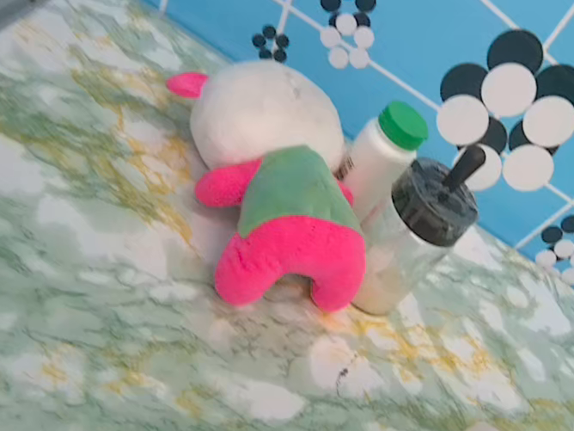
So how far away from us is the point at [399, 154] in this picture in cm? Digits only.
44.4
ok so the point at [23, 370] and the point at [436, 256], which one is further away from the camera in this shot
point at [436, 256]
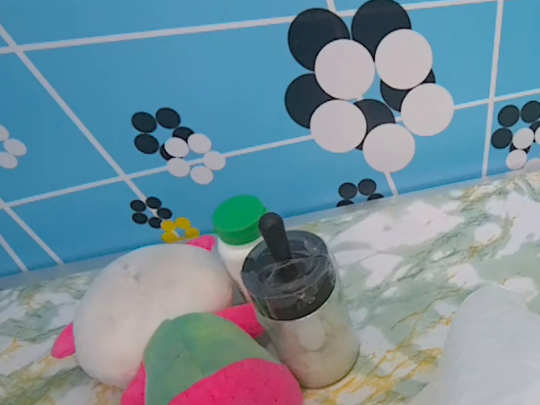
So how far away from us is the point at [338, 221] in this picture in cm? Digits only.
59.3
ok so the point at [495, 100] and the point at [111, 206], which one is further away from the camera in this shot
point at [111, 206]
